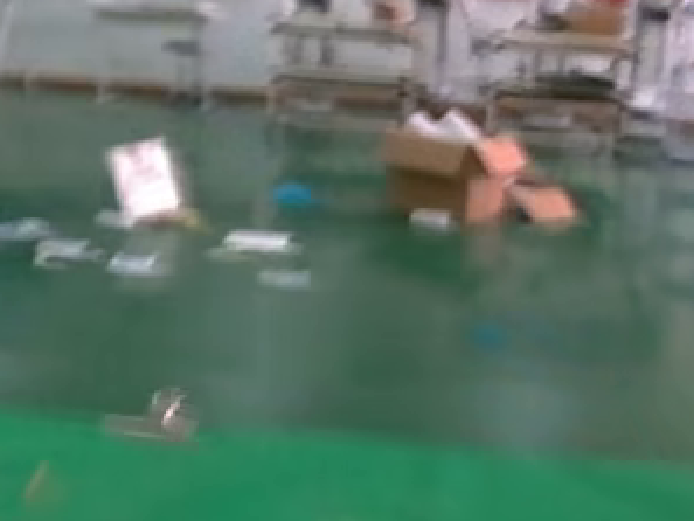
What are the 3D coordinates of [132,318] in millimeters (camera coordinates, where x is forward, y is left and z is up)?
(3148, 701, -195)

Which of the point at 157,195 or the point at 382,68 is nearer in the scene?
the point at 157,195

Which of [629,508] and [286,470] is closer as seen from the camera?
[629,508]

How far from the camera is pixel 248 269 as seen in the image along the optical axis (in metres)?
3.684

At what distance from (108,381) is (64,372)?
0.470ft

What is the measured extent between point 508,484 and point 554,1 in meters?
5.799

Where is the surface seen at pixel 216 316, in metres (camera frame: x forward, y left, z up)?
(3.196, 0.434, -0.192)

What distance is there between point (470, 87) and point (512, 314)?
3.241m

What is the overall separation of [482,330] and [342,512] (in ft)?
8.323

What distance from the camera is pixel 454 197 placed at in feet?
14.227

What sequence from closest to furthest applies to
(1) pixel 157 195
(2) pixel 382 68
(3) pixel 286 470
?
1. (3) pixel 286 470
2. (1) pixel 157 195
3. (2) pixel 382 68

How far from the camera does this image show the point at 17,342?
2926 mm

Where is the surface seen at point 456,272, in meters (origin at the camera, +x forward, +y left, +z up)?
(3.752, -0.458, -0.049)

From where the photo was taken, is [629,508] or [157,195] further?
[157,195]

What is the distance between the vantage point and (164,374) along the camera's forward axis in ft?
8.925

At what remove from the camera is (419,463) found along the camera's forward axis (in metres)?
0.740

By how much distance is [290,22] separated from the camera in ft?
20.657

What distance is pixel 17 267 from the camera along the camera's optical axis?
11.862ft

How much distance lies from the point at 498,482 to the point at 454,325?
247.8 centimetres

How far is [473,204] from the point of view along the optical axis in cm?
433.2

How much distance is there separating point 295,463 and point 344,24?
5788 millimetres

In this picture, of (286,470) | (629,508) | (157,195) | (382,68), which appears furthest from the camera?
(382,68)

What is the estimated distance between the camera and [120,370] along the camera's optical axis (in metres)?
2.751
